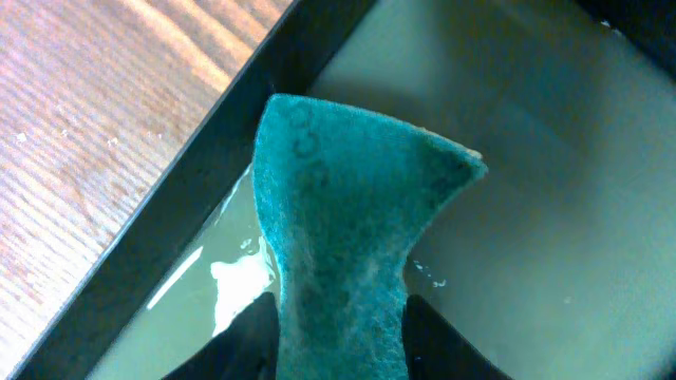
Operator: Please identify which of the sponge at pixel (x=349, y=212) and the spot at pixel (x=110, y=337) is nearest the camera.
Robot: The sponge at pixel (x=349, y=212) is closer to the camera.
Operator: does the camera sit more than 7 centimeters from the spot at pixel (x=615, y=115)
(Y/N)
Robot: Y
